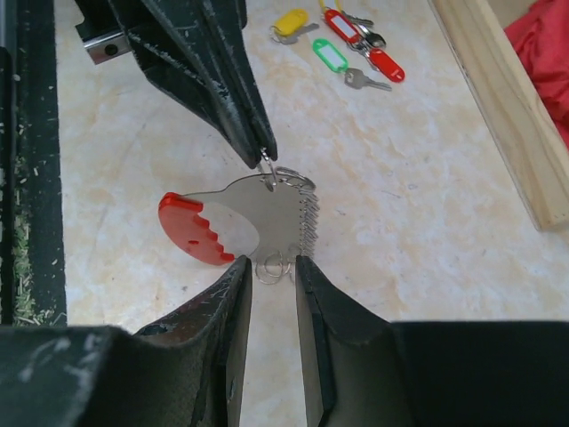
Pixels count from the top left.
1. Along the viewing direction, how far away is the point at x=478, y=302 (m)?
Roughly 0.311 m from the viewpoint.
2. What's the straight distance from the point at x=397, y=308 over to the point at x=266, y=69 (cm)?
About 26.3 cm, straight-line.
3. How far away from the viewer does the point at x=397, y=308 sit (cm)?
I'd estimate 29.6 cm.
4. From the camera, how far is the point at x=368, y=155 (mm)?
That's 342 mm.
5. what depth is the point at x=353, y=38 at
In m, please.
Roughly 0.384 m.
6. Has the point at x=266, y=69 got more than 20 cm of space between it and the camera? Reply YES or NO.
YES
